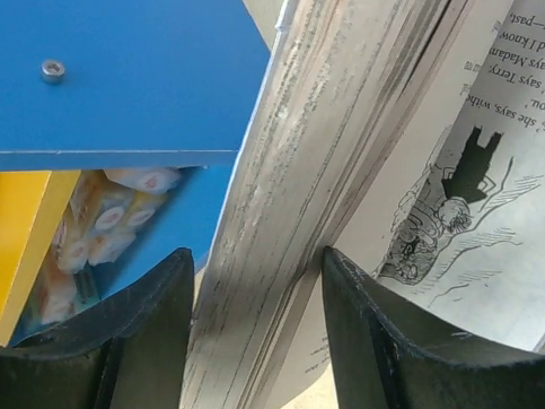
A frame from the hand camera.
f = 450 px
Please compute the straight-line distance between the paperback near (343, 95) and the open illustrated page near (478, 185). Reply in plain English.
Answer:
The vector from the paperback near (343, 95) to the open illustrated page near (478, 185) has a length of 10.0 cm.
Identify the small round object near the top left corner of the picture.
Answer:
a metal screw or bolt head
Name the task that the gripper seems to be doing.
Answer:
handling a book
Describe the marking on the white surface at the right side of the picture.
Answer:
It has lines of black printed text and a black-and-white line drawing, both appearing upside down.
